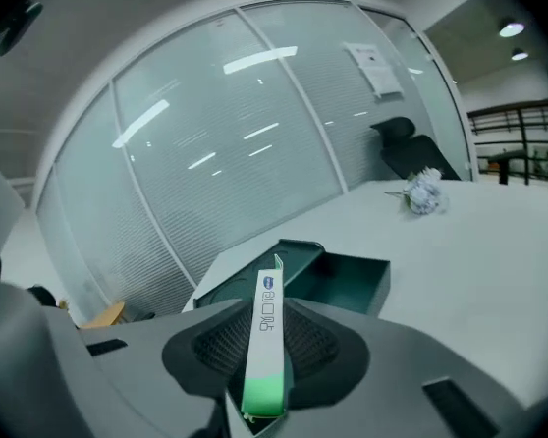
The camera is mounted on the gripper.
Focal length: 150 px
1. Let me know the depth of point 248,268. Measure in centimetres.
31.1 centimetres
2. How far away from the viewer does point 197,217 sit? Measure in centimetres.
81.6 centimetres
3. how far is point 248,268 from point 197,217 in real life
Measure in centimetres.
65.3 centimetres
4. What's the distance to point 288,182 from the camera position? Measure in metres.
0.824 metres
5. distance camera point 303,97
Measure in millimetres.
731 millimetres
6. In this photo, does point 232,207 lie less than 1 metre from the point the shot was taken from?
yes
